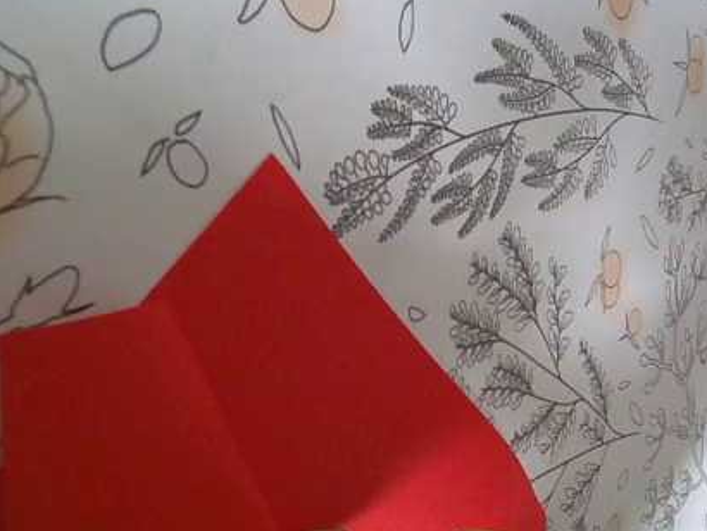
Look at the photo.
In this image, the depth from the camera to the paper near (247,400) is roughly 8 centimeters.
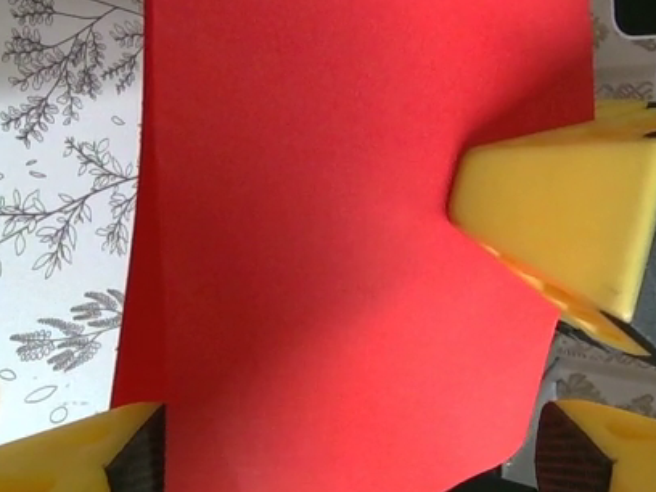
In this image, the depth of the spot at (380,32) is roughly 10 centimeters.
